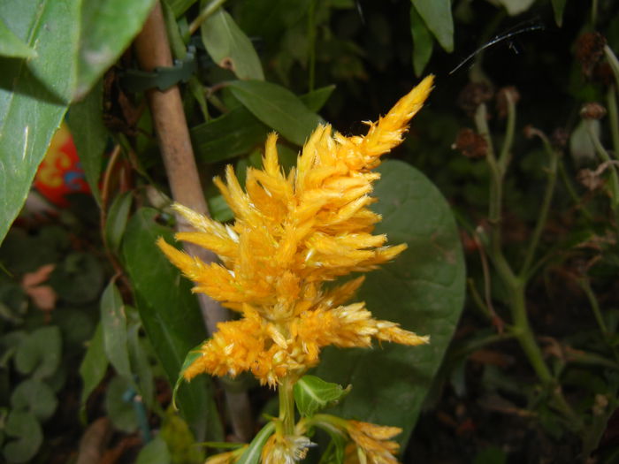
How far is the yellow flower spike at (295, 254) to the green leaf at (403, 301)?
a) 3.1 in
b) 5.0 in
a

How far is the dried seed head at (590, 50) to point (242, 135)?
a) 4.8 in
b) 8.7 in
a

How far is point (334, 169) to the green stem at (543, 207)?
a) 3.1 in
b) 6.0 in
b

